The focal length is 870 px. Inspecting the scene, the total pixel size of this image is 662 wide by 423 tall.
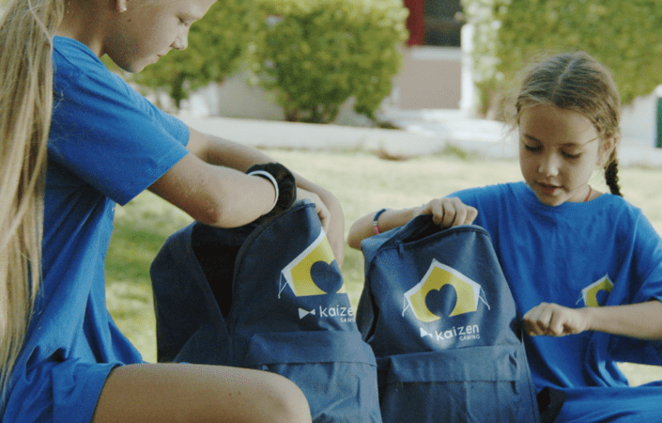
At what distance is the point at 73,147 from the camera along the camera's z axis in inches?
62.6

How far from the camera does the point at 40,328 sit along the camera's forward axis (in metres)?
1.61

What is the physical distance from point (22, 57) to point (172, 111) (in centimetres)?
745

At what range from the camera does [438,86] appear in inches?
487

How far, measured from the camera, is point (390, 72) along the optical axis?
9.29 meters

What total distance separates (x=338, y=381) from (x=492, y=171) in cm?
656

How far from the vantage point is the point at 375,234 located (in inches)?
95.1

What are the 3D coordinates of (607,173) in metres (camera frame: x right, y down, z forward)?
(0.81, -0.11, 2.51)

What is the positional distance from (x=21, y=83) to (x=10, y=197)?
208 mm

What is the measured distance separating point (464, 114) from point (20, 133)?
980 cm

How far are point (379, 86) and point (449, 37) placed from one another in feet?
13.3

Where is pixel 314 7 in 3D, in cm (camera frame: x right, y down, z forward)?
(-18, -212, 898)

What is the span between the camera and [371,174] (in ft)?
24.4

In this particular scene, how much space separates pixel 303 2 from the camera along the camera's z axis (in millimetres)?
8987

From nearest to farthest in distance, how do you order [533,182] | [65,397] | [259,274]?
[65,397]
[259,274]
[533,182]

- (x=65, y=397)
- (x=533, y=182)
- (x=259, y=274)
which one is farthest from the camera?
(x=533, y=182)

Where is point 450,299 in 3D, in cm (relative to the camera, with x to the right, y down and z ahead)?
(29, 21, 209)

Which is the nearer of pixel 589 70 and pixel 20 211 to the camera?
pixel 20 211

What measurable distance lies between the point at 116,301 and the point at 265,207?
2.86m

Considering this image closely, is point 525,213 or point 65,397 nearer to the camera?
point 65,397

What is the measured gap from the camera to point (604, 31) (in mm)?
10282

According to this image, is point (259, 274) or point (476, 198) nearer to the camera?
point (259, 274)

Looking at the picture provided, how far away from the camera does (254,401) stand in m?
1.52
